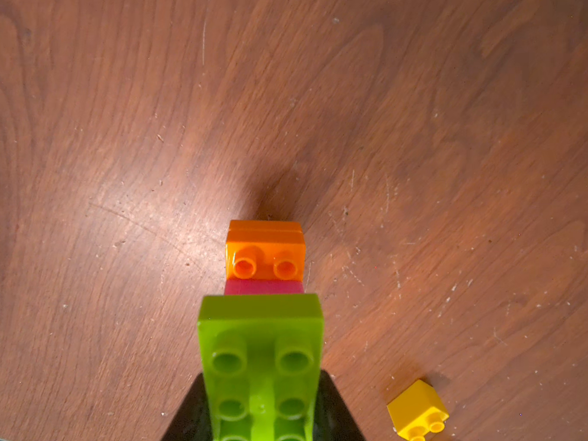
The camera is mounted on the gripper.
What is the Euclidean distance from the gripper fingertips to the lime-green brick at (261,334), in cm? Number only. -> 3.3
